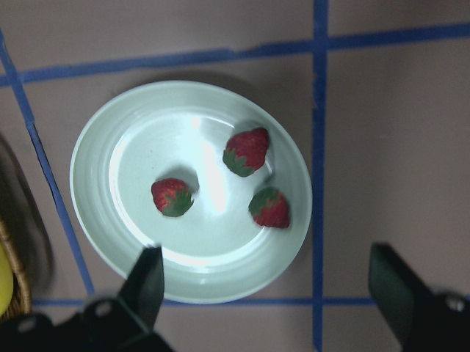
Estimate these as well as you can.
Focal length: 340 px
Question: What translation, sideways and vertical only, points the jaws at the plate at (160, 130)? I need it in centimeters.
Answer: Roughly 7.6 cm to the left and 5.0 cm up.

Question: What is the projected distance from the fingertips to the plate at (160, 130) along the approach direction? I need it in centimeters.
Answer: Estimated 11.7 cm.

